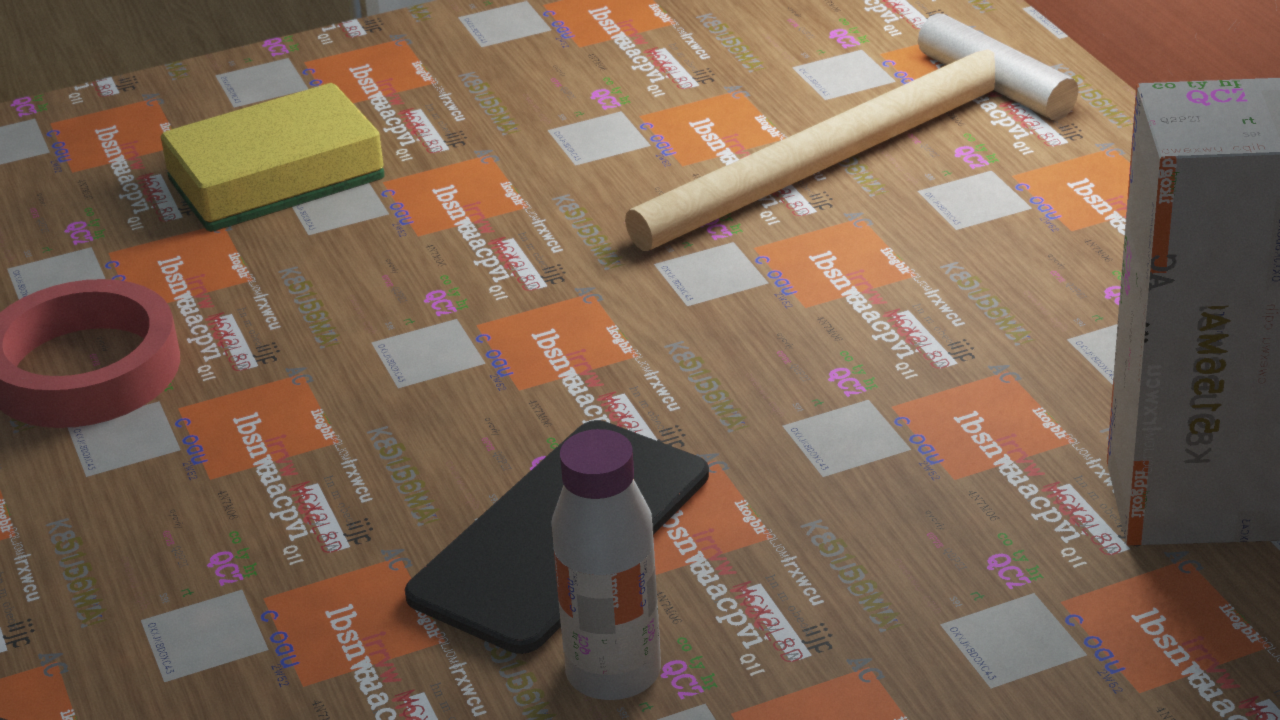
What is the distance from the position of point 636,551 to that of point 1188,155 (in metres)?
0.28

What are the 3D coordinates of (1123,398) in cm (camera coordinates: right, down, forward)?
(22.1, 1.8, 110.2)

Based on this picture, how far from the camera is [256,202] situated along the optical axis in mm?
1373

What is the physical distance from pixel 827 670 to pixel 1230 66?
48.4 centimetres

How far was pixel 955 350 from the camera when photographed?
4.068 ft

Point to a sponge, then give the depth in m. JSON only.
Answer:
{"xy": [272, 156], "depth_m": 1.372}

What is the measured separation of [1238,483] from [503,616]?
0.34 m

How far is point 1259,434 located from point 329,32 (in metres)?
0.72

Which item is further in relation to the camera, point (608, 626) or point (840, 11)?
point (840, 11)

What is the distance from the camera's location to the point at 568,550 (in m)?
1.00

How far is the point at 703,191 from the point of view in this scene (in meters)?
1.33

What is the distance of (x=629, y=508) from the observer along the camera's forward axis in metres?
1.00

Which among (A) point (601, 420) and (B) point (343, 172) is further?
(B) point (343, 172)

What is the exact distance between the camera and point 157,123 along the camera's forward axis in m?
1.47

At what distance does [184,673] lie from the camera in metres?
1.07

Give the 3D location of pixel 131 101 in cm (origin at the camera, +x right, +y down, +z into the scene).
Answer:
(-31.6, -16.1, 149.8)

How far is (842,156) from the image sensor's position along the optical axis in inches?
54.46

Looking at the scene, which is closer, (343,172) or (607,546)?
(607,546)
